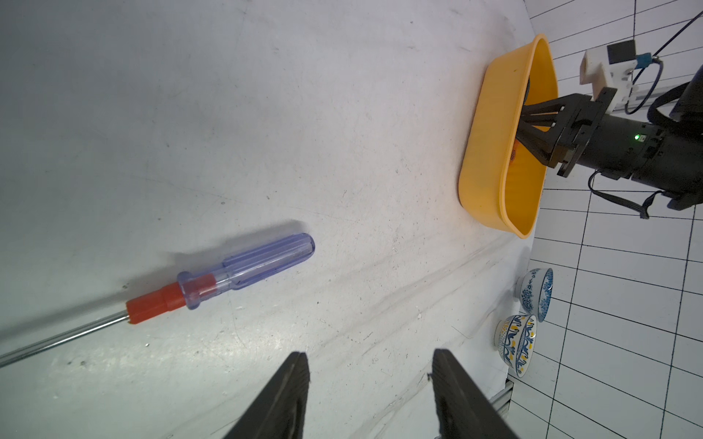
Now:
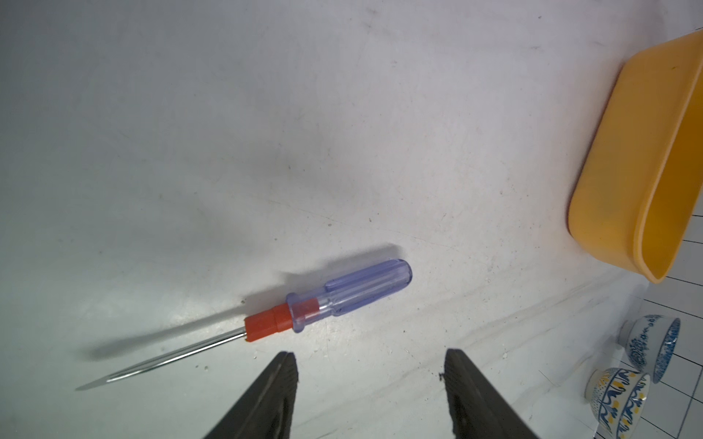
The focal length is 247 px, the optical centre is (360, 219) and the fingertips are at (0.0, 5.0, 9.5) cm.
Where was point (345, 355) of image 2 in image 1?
[256, 332]
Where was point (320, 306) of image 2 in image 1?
[217, 281]
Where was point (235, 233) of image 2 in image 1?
[108, 213]
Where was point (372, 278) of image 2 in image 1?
[274, 252]
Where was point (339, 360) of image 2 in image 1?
[251, 338]
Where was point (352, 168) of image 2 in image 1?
[241, 147]
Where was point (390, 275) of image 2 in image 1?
[293, 247]
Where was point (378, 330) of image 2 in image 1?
[290, 304]
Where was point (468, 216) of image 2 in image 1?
[368, 192]
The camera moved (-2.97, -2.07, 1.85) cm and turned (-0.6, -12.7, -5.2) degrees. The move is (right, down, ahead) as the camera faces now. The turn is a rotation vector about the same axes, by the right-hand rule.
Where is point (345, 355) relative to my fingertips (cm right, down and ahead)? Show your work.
Same point in image 1: (256, 332)
Lens distortion: small
Corrected for the turn = (256, 332) rotated by (0.6, 12.7, 5.2) degrees = (307, 315)
Shift in y = 315 − 355 = -40 px
Pixels from centre = 315 − 219 = 96 px
Depth = (focal length × move down − pixels from centre × move ahead) / shift = (247 × (-2.07) − 96 × 1.85) / (-40) = (-511.29 − 177.6) / (-40) = -688.89 / (-40) = 17.2 cm
Right of the camera ≈ -1.1 cm
Down from the camera ≈ 8.9 cm
From the fingertips = (right, down, depth) − fingertips = (-1.1, 8.9, 17.2) − (0.0, 5.0, 9.5) = (-1.1, 3.9, 7.7) cm
Between the fingers? no
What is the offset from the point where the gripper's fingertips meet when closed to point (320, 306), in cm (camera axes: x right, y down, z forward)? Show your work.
Same point in image 1: (217, 281)
Lens distortion: small
Corrected for the turn = (217, 281) rotated by (0.6, 12.7, 5.2) degrees = (279, 263)
Shift in y = 263 − 306 = -43 px
Pixels from centre = 263 − 219 = 44 px
Depth = (focal length × move down − pixels from centre × move ahead) / shift = (247 × (-2.07) − 44 × 1.85) / (-43) = (-511.29 − 81.4) / (-43) = -592.69 / (-43) = 13.8 cm
Right of the camera ≈ -2.2 cm
Down from the camera ≈ 4.6 cm
From the fingertips = (right, down, depth) − fingertips = (-2.2, 4.6, 13.8) − (0.0, 5.0, 9.5) = (-2.2, -0.4, 4.3) cm
Between the fingers? no
